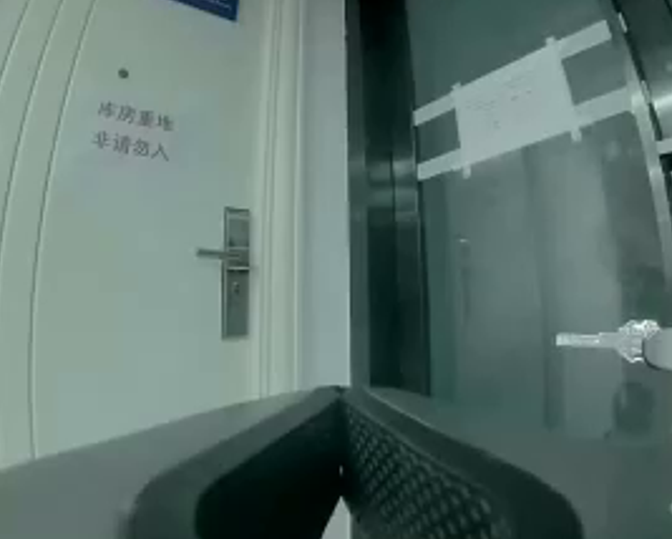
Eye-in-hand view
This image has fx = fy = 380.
I want to know how far pixel 645,137 is from the camera. [cm]
=> 58.0 cm
How far does the camera sit from pixel 512,39? [cm]
=> 85.6 cm
Is pixel 320,6 in front of pixel 235,275, as seen from the camera?
=> no
Depth-wise, pixel 210,273 or pixel 346,149: which comes first?
=> pixel 210,273
Where along the depth axis is pixel 421,258, counting from the camera? [cm]
=> 111.4 cm
